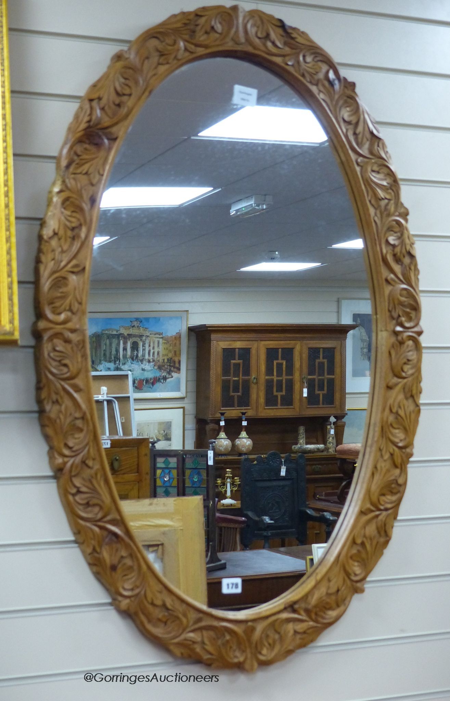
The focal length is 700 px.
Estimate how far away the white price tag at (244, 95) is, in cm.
144.8
